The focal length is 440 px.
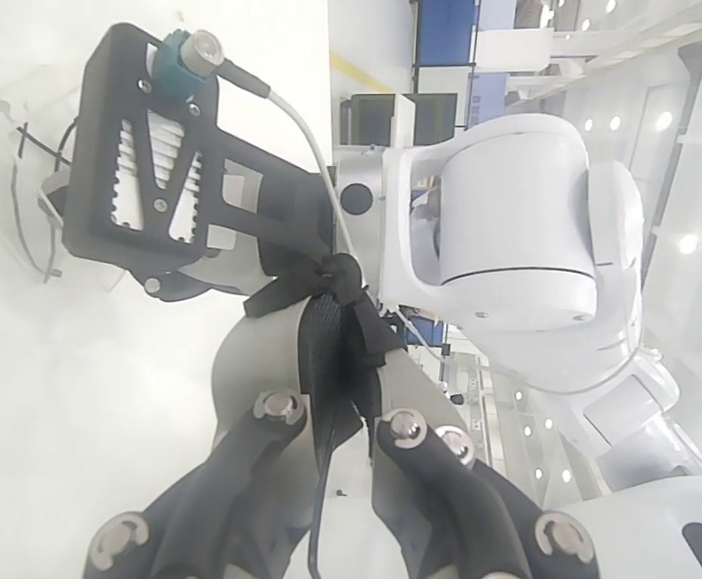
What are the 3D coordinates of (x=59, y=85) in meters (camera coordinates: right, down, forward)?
(-0.170, -0.118, 0.265)

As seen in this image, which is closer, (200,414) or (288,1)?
(200,414)

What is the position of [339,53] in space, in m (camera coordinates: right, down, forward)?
(-0.081, -1.569, 3.060)

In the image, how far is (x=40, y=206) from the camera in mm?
254

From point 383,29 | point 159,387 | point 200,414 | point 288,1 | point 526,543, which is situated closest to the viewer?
point 526,543

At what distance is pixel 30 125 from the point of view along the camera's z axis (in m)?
0.25

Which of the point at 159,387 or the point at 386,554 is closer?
the point at 159,387

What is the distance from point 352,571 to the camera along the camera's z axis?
43.0cm

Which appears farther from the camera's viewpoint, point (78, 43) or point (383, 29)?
point (383, 29)

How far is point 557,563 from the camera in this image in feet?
0.22

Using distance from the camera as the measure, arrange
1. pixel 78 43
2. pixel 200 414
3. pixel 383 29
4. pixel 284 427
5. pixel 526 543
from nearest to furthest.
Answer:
pixel 526 543, pixel 284 427, pixel 78 43, pixel 200 414, pixel 383 29

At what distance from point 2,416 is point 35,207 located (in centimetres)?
11.6

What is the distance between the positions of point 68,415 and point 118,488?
0.08 metres

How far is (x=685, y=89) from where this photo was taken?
5274 mm

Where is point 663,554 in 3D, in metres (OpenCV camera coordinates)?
(0.287, 0.244, 0.389)

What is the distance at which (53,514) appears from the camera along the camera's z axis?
0.27m

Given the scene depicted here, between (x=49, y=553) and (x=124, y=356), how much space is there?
0.426 feet

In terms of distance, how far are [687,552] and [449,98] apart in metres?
3.05

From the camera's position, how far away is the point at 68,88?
27.1 centimetres

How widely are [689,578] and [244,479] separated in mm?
472

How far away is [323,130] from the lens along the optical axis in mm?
756

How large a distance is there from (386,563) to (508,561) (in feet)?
1.45

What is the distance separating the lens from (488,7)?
533.3 centimetres
